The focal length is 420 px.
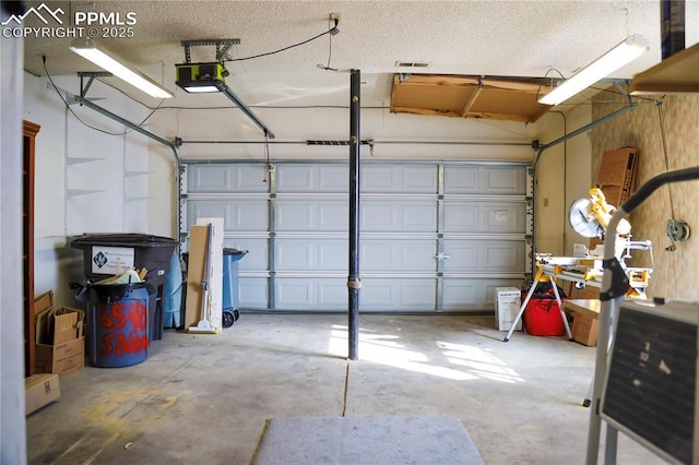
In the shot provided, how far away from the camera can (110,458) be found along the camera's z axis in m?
2.38

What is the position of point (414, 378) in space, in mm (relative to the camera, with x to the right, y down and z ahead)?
(565, 1267, 3648)

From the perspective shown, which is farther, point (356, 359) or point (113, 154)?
point (113, 154)

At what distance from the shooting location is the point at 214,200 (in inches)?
254

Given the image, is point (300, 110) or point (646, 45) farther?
point (300, 110)

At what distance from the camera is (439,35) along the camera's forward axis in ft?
11.0

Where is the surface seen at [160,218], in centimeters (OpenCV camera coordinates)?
(-292, -21, 646)

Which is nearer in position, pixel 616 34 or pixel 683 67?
pixel 683 67

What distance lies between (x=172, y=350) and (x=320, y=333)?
5.60 feet

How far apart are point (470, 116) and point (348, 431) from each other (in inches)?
194

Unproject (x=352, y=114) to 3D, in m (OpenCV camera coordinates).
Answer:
(0.03, -1.17, 4.14)

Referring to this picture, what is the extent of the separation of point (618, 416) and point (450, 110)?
17.8 ft

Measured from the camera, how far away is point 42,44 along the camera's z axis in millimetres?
3539

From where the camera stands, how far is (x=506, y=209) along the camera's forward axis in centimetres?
641

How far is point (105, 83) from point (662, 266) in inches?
264

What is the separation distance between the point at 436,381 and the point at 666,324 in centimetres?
267

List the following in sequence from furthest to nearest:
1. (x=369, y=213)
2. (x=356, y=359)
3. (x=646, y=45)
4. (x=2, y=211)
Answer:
(x=369, y=213) → (x=356, y=359) → (x=646, y=45) → (x=2, y=211)

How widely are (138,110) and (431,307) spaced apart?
206 inches

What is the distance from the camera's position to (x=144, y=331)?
159 inches

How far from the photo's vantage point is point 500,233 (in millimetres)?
6410

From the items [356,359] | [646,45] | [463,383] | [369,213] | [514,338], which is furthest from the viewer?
[369,213]

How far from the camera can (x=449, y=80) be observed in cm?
490

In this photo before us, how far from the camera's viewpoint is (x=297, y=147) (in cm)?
643
